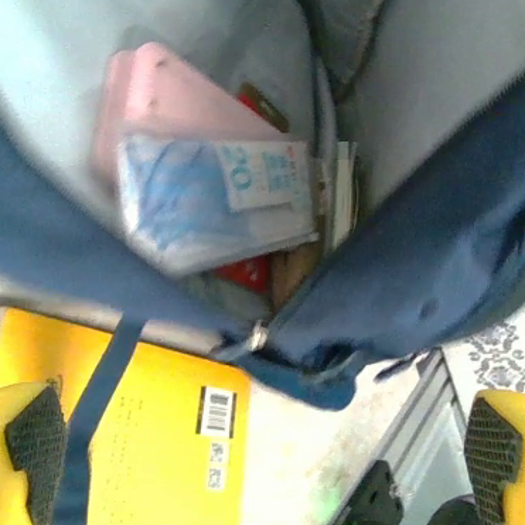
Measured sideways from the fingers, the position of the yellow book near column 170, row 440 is 6.3 centimetres to the left.
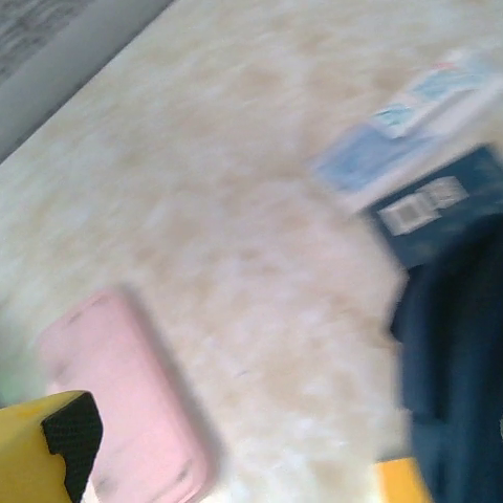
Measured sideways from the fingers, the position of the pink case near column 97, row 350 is 18.1 centimetres to the left.
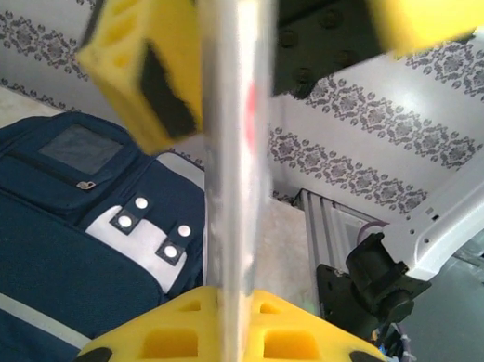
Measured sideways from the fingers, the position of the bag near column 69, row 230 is 15.7 centimetres to the left.
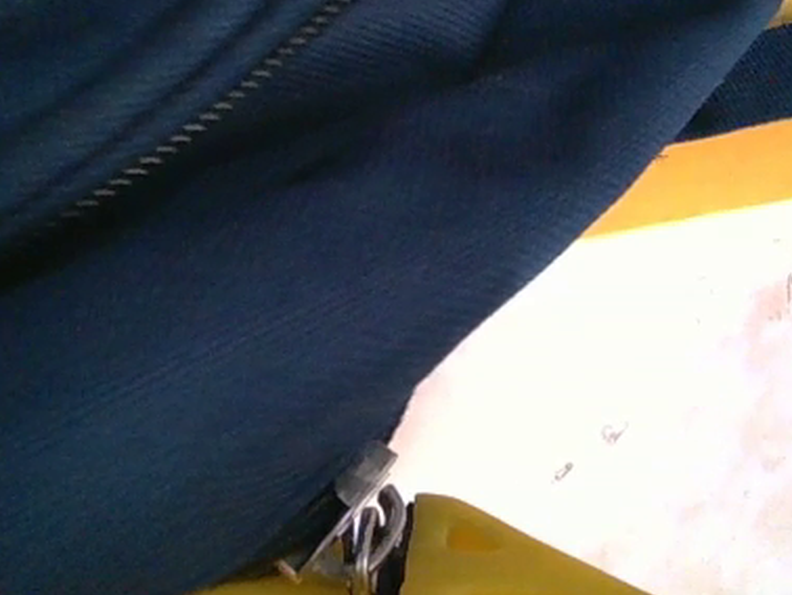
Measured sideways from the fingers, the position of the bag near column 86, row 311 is 2.6 centimetres to the left.
